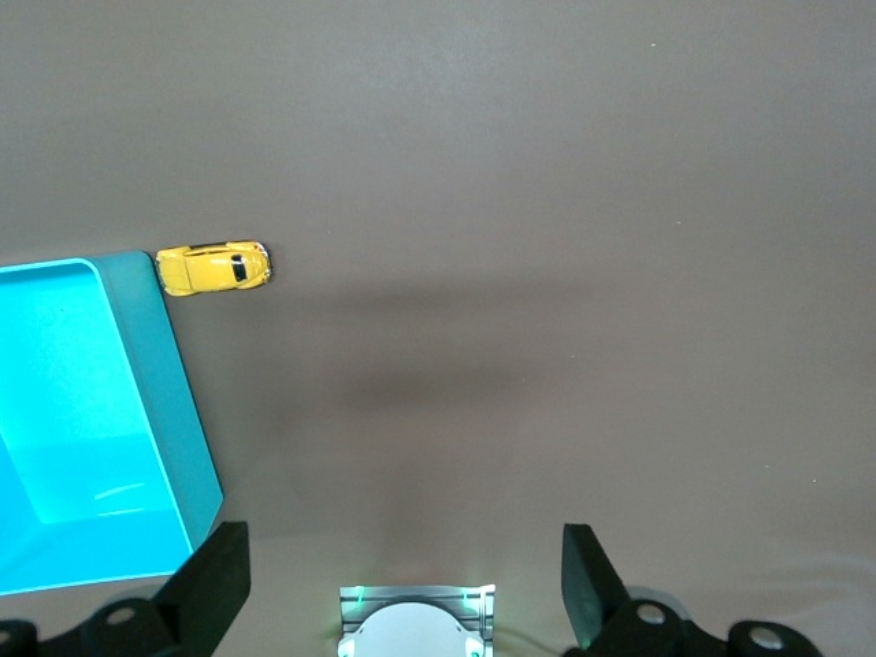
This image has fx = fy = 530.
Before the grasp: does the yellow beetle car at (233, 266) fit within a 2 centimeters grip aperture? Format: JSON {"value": false}
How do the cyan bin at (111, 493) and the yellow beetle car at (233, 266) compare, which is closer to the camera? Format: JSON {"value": "yellow beetle car"}
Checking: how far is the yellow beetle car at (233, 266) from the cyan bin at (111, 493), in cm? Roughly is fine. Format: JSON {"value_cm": 33}
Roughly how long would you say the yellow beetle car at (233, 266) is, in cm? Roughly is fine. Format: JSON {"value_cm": 11}
